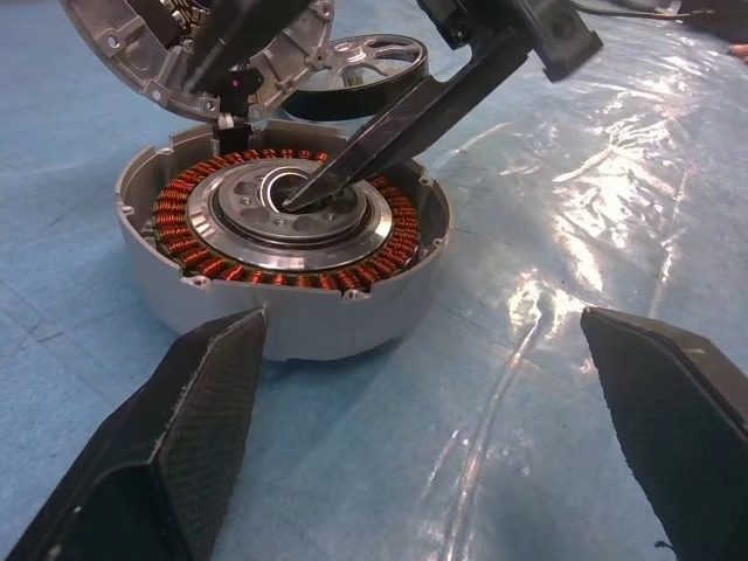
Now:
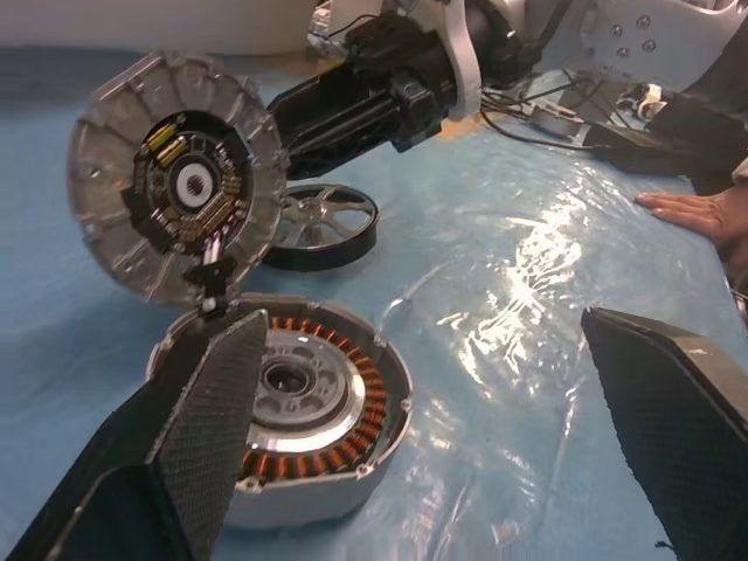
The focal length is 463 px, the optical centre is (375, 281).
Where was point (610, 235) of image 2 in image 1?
[713, 99]
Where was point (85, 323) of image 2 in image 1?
[104, 166]
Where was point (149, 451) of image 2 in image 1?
on the gripper
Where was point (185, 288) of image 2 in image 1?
[195, 94]
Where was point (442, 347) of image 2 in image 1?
[506, 195]
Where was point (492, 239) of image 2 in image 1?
[566, 101]
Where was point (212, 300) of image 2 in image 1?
[229, 118]
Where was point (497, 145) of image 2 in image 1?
hidden
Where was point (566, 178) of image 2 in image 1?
[655, 47]
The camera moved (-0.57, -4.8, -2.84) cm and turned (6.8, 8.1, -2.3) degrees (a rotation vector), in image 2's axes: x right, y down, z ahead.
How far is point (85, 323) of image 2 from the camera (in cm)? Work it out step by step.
Same point in image 1: (104, 166)
Lens distortion: small
Without the rotation = (104, 166) rotated by (-6.8, -8.1, 2.3) degrees = (20, 202)
Disparity in y = 202 - 323 = -121 px
Pixels from centre = 202 - 281 = -79 px
Depth = (focal length * move down - pixels from centre * move ahead) / disparity = (463 * (-4.8) - (-79) * (-2.84)) / (-121) = (-2222.4 - 224.36) / (-121) = -2446.76 / (-121) = 20.2 cm
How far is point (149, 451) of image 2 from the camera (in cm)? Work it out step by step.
Same point in image 1: it moves with the camera, so can't triangulate
Depth by eye: about 5.8 cm
